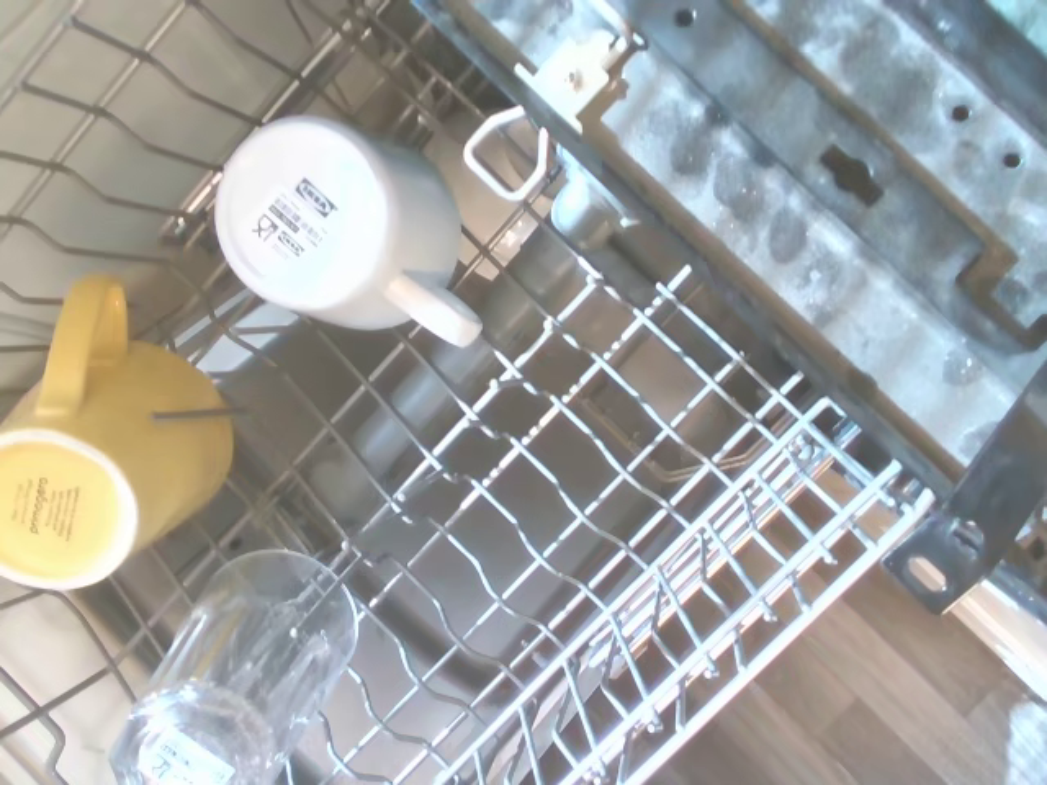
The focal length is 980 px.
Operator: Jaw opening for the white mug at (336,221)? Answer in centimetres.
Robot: 11.5 centimetres
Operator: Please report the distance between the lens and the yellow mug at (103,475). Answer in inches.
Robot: 17.4 inches
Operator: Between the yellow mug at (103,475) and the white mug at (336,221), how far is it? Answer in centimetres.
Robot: 15.4 centimetres
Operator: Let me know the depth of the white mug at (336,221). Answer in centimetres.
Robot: 43.5 centimetres
